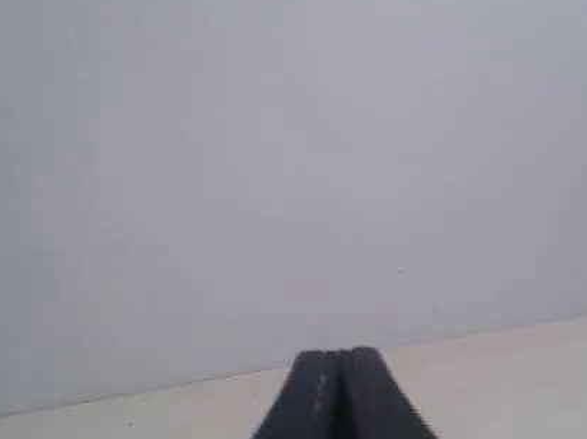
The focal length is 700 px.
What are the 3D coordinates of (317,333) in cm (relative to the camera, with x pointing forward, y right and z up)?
(69.4, 2.3, -11.2)

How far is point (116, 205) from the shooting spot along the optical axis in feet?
2.133

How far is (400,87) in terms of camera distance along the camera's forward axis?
620mm

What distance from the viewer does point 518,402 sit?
55.9cm

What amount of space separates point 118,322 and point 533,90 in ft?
1.450

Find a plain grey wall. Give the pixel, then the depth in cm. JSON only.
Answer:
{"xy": [299, 103], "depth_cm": 62.3}

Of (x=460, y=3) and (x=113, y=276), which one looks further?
(x=113, y=276)

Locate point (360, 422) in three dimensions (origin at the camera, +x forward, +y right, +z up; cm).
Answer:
(9.2, 0.9, -2.6)

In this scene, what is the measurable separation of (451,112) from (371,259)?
0.516 feet

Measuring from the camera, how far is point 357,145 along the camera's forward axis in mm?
637

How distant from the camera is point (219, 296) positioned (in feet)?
2.232

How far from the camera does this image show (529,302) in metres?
0.689

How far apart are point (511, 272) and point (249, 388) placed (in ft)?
0.895

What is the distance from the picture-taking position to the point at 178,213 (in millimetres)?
654

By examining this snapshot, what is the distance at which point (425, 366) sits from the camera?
637 millimetres

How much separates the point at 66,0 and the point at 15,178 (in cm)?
16.3
